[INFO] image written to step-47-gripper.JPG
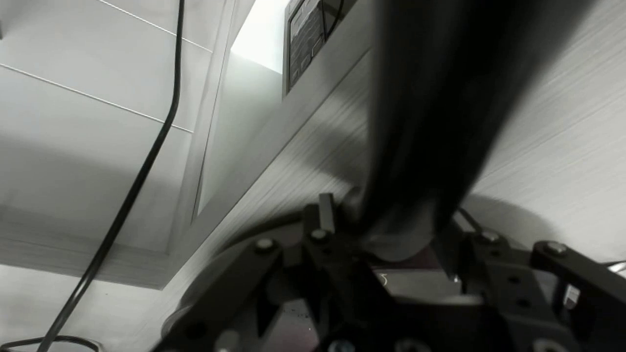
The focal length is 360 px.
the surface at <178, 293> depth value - 0.348 m
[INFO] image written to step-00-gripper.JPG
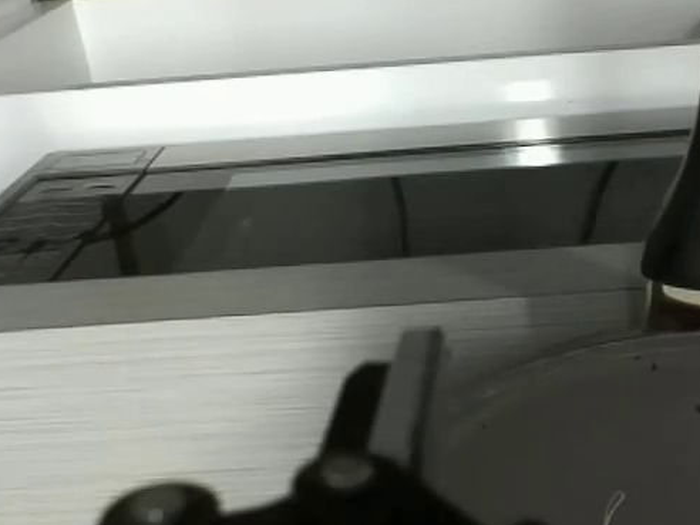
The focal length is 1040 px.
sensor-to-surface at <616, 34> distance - 1.101 m
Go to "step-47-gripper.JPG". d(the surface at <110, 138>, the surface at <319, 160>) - 0.362 m
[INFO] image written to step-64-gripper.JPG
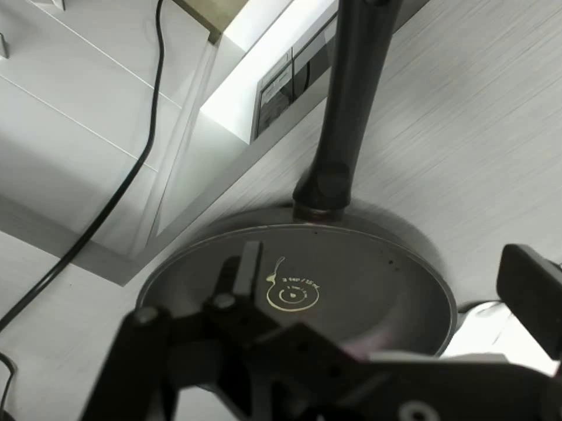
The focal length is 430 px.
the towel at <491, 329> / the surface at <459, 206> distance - 0.154 m
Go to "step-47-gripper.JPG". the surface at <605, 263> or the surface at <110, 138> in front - The surface at <605, 263>
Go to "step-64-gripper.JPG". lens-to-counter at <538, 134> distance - 0.328 m
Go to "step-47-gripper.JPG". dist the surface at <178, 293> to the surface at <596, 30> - 0.360 m
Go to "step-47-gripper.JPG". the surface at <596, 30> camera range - 0.133 m
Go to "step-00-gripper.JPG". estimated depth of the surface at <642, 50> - 0.728 m
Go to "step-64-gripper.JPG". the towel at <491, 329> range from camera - 0.440 m
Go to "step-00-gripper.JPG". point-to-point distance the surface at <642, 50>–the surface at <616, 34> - 0.394 m
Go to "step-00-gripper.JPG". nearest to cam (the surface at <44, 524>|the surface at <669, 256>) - The surface at <669, 256>
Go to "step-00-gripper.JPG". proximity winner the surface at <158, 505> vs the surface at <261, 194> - The surface at <158, 505>
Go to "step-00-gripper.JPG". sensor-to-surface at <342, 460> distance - 0.118 m
